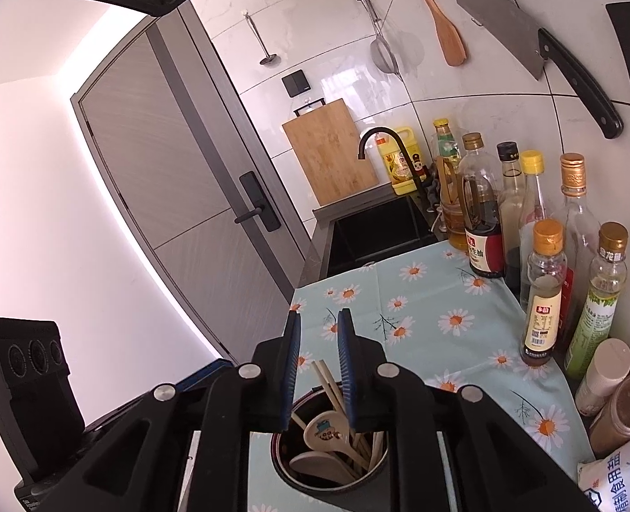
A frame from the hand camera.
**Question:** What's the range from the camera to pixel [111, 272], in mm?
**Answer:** 1185mm

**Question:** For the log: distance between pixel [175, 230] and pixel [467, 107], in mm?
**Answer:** 1354mm

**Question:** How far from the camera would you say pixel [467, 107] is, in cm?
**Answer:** 44.5cm

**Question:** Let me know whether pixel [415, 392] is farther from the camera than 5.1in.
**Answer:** Nope

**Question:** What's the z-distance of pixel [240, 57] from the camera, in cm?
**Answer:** 85.3cm

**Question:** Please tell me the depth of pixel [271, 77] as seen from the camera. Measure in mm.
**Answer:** 891mm

